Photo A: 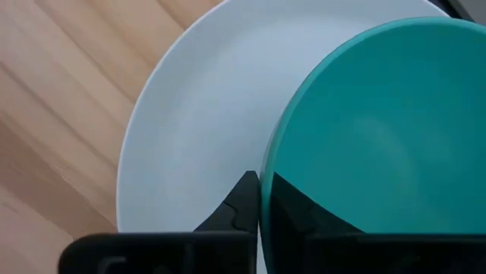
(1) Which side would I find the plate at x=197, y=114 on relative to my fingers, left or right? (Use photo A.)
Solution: Left.
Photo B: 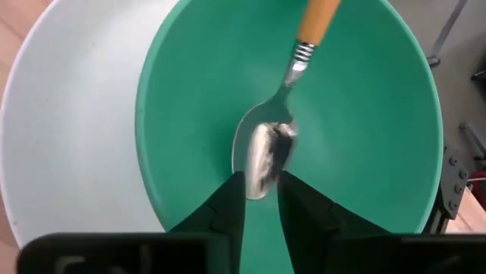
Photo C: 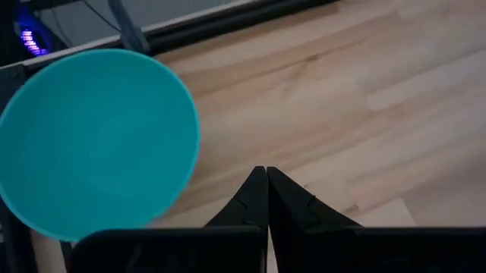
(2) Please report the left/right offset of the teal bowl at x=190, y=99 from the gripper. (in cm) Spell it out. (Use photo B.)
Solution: Left: four centimetres.
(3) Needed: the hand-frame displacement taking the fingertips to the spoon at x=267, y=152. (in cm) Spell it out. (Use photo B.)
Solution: Right: zero centimetres, up: one centimetre, forward: one centimetre.
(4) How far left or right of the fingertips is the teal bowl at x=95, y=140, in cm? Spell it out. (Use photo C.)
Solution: Left: sixteen centimetres.
